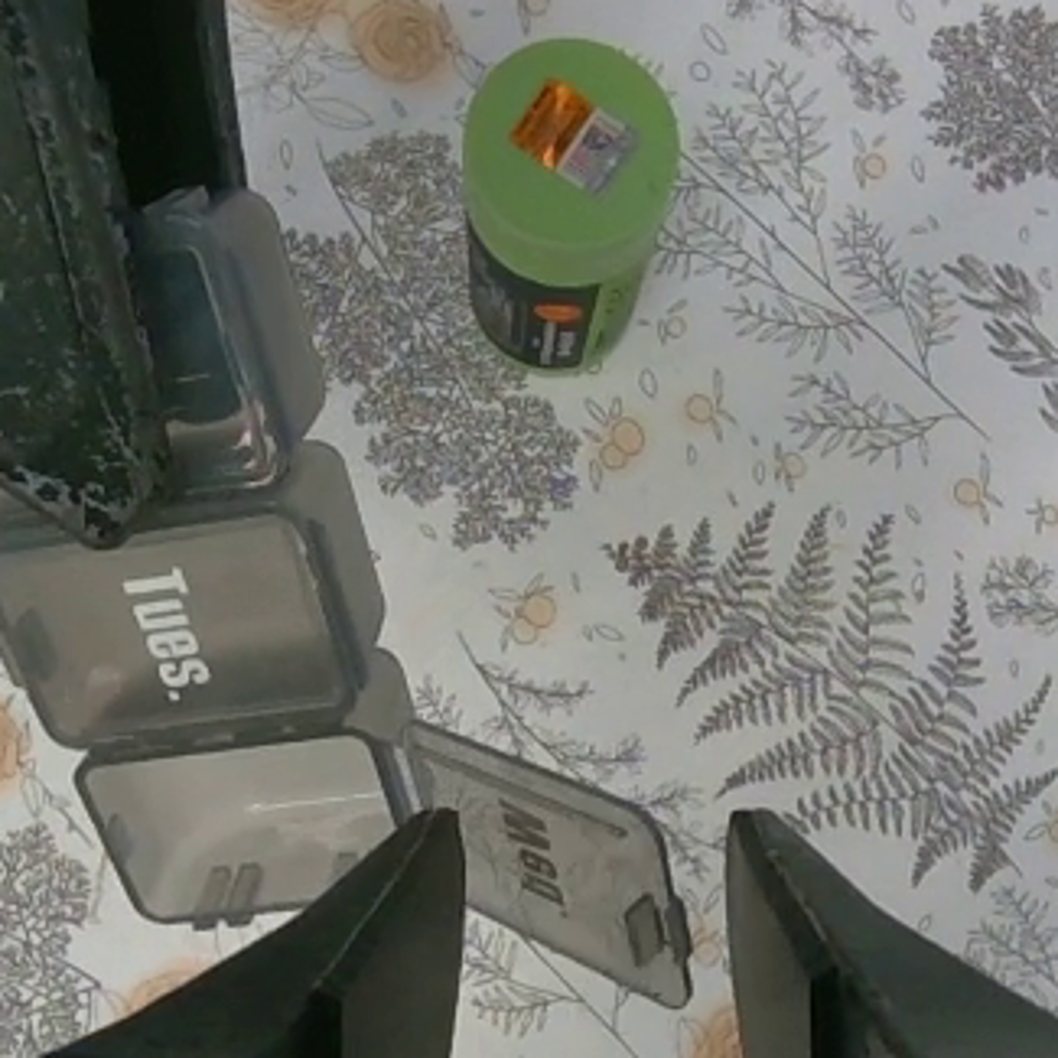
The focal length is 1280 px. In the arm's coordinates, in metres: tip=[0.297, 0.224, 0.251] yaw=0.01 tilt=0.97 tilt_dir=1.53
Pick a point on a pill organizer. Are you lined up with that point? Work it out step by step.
Pill organizer: at (180, 623)
Spot straight below the gripper: (534, 819)
Offset right in the picture ≈ -0.046 m
Offset up in the picture ≈ 0.024 m
Picture right, in the arm's axes = (cos(yaw), sin(yaw)) = (cos(0.01), sin(0.01)) = (1.000, 0.010)
Picture up, in the arm's axes = (-sin(yaw), cos(yaw)) = (-0.010, 1.000)
Move = offset right × picture right + offset up × picture up = -0.046 × (1.000, 0.010) + 0.024 × (-0.010, 1.000) = (-0.046, 0.024) m
Goal = tip + move = (0.297, 0.224) + (-0.046, 0.024) = (0.251, 0.248) m
Length of the move = √((-0.046)² + 0.024²) = 0.052 m
Lined up (within 0.02 m)? 0.052 ≥ 0.02, so no
